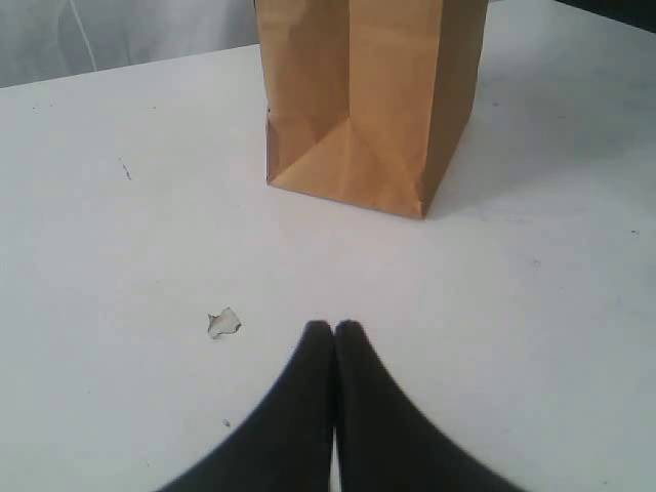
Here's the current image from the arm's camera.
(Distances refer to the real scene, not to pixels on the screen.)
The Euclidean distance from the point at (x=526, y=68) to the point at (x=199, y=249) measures 45 cm.
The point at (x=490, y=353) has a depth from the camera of 30 cm.
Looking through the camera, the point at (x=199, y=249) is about 37 cm away.
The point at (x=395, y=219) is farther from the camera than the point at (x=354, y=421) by 32 cm.
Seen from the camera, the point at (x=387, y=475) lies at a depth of 6 cm.
